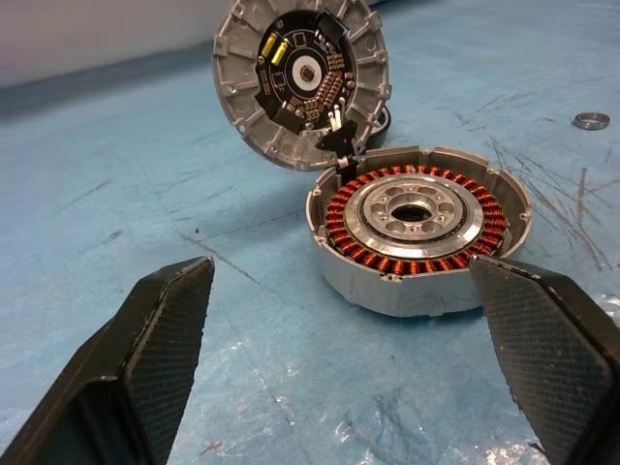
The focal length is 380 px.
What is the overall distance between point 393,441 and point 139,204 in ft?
0.681

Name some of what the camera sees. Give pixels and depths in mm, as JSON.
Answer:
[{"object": "housing", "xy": [419, 227], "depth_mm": 163}]

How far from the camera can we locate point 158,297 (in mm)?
76

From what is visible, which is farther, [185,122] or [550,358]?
[185,122]

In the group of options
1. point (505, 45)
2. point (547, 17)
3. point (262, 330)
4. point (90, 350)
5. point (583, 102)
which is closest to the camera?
point (90, 350)

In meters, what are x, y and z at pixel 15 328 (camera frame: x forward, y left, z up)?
(0.182, 0.141, -0.045)

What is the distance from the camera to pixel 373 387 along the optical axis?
0.463 feet

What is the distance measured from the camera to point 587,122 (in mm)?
259

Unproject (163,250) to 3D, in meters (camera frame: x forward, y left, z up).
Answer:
(0.214, 0.082, -0.008)

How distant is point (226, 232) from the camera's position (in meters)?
0.220

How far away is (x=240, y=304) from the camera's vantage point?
179 millimetres

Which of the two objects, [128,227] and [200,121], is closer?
[128,227]

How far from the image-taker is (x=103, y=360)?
0.062 metres

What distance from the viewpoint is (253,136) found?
17.5 cm

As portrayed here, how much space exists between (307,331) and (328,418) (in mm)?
37

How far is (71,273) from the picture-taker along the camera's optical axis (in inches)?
8.19

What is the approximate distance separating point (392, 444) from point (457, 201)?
10.3cm

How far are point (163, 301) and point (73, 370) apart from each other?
0.74 inches
